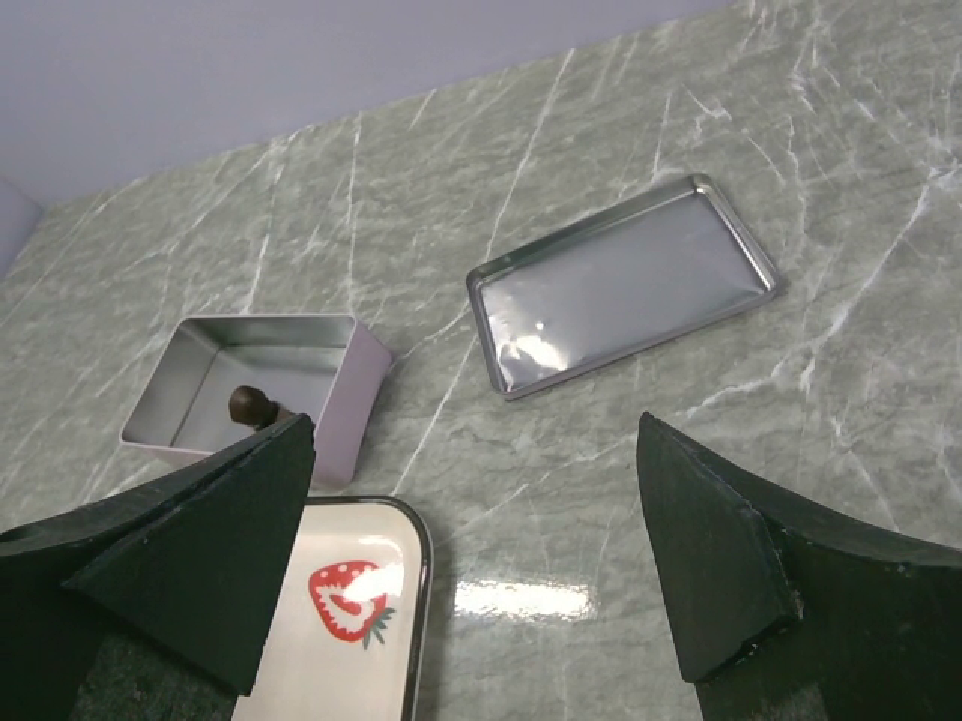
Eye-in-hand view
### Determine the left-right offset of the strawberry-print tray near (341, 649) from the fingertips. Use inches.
3.3 in left

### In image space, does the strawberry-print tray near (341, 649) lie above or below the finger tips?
below

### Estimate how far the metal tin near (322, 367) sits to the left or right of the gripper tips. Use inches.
5.2 in left

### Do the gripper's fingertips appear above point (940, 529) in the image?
yes

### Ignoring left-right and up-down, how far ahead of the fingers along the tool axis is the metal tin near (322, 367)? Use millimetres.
~214 mm

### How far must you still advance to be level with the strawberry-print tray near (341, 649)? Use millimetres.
~7 mm

